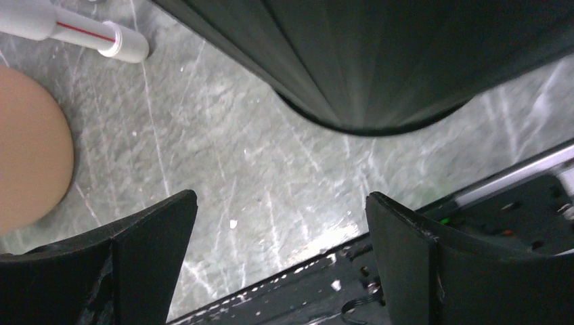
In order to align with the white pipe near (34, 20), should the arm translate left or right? left
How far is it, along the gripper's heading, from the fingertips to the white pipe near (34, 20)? 4.9 inches
